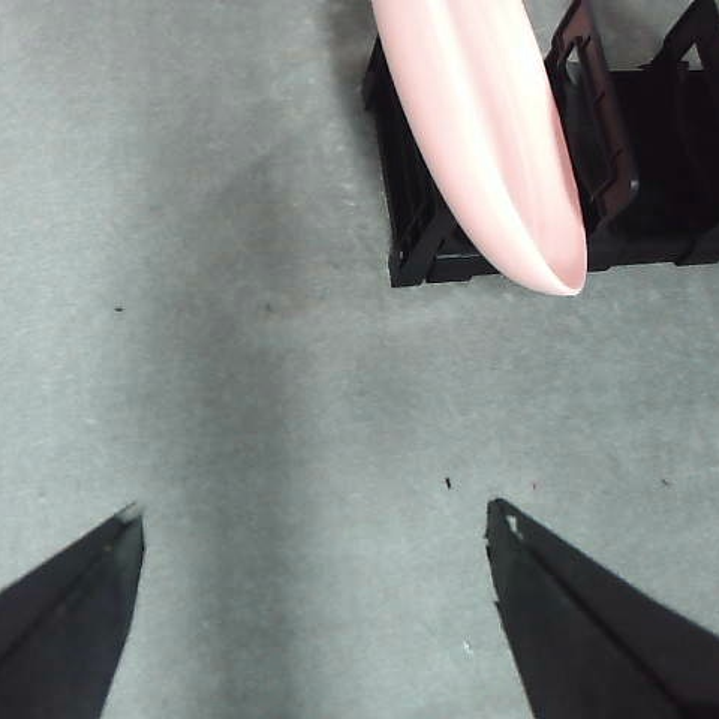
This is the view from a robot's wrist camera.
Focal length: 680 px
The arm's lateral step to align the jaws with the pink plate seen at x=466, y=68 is 2 in right.
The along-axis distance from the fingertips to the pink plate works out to 6 in.
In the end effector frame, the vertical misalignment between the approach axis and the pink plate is 3 in up.
